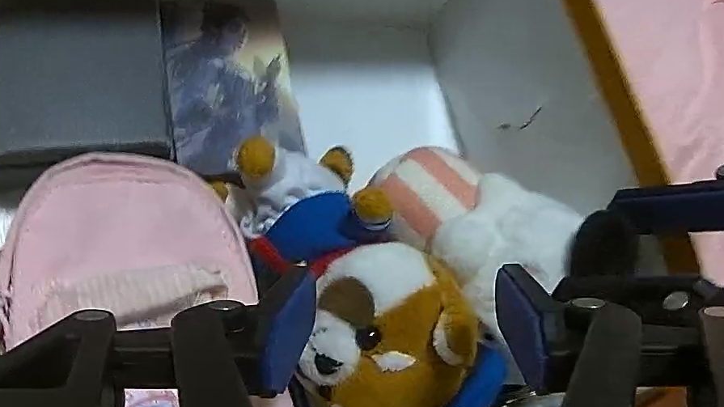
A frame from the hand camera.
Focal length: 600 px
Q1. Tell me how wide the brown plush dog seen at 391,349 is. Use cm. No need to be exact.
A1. ~6 cm

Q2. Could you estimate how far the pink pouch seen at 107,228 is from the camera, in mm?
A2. ~170 mm

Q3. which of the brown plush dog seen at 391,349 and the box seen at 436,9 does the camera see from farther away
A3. The box

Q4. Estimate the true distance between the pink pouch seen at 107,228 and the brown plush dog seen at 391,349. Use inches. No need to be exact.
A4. ~4 in

